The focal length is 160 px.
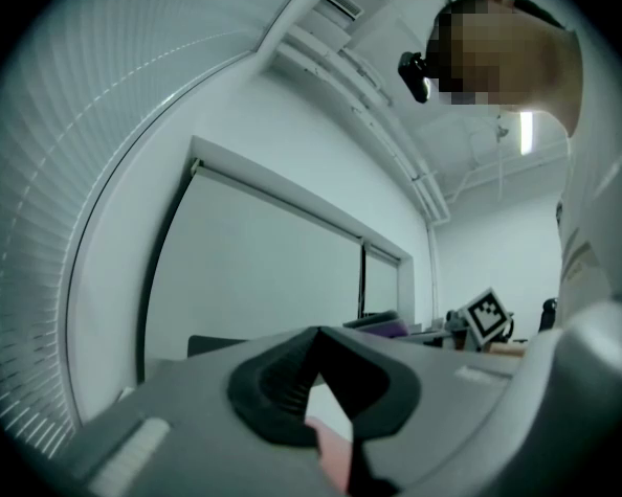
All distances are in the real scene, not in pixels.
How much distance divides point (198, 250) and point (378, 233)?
4.495 ft

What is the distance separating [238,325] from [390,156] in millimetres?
2528

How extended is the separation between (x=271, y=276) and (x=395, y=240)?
138.1 centimetres

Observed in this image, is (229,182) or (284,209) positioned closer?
(229,182)

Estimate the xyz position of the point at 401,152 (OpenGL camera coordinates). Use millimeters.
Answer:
(1080, 1156, -1572)

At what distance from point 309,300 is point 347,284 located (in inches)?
15.05

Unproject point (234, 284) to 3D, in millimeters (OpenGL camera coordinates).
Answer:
(-369, -171, -704)

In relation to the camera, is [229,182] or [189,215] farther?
[229,182]

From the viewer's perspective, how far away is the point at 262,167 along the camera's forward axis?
0.778 metres

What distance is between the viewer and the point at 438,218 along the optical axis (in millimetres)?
2628

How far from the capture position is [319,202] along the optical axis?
40.85 inches

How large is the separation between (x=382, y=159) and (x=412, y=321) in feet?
7.143

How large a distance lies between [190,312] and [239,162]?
2.512ft

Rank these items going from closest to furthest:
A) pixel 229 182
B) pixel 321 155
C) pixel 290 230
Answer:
pixel 229 182 → pixel 290 230 → pixel 321 155

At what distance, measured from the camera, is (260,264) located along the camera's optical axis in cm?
80.8

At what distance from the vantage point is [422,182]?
6.499 feet

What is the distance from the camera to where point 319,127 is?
3.915 feet

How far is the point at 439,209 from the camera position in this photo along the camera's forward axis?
253.9cm

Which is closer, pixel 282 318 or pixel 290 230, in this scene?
pixel 282 318

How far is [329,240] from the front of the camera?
1.172m

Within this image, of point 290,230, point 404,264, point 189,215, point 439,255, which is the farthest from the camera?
point 439,255

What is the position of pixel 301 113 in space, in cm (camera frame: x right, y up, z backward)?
(-8.2, 112.3, -107.9)

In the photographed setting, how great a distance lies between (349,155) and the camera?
4.496 ft
